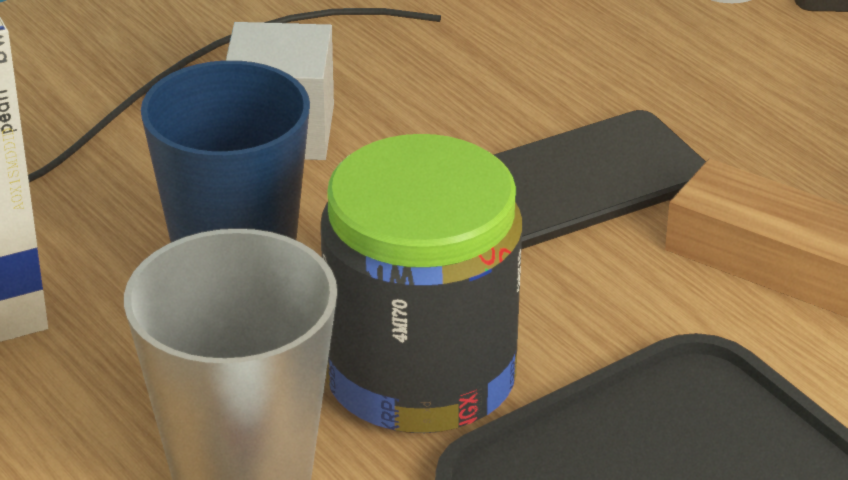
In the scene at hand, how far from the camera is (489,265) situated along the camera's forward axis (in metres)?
0.918

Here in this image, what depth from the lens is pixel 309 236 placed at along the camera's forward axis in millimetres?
1084

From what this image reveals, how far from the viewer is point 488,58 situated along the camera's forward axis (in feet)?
3.988

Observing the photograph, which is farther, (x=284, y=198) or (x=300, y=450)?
(x=284, y=198)

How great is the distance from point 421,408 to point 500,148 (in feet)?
0.766

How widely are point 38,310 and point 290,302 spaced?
0.153 meters

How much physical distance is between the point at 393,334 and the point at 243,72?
6.66 inches

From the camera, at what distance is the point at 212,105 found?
1030 mm

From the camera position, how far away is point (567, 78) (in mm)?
1200

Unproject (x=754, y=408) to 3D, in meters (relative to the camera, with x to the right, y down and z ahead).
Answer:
(0.151, 0.077, 0.979)

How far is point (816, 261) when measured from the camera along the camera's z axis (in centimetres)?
102.6

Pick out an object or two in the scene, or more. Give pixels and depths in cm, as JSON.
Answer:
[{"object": "cup", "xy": [228, 122], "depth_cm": 103.6}]

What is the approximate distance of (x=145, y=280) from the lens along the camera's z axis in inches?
35.49

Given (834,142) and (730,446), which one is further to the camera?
(834,142)

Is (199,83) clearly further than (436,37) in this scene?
No

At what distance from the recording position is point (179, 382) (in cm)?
86.7

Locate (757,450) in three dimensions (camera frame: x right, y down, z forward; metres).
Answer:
(0.149, 0.094, 0.957)

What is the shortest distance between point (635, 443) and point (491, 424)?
0.065 m
